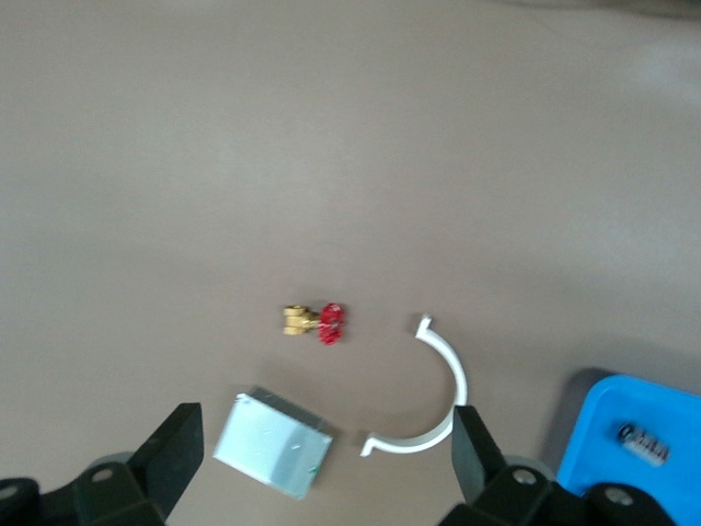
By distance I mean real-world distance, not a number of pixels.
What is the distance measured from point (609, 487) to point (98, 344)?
2.171 feet

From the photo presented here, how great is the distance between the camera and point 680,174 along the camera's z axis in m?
0.48

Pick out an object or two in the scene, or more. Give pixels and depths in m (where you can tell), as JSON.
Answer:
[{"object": "red-handled brass valve", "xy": [315, 322], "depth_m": 0.532}, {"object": "grey metal box", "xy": [272, 443], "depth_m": 0.543}, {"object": "white half-ring clamp", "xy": [460, 387]}]

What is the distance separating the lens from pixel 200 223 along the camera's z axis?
56.3cm

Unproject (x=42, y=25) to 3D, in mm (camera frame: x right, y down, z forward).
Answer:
(-414, -321, 561)

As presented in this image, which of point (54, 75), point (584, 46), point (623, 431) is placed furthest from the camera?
point (54, 75)

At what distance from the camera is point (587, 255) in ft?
1.66

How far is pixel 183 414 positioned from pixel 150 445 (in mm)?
19

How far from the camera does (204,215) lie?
56.1 centimetres

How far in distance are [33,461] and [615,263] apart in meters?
0.86

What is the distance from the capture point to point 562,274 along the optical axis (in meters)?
0.51

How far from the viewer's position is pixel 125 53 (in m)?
0.55

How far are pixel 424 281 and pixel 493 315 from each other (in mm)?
95

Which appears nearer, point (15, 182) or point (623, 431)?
point (623, 431)

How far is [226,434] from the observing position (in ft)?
1.80

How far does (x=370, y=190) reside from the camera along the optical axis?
529 millimetres

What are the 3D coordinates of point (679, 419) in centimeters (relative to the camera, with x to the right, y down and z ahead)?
(39.5, 18.4, 51.0)

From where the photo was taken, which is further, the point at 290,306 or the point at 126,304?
the point at 126,304
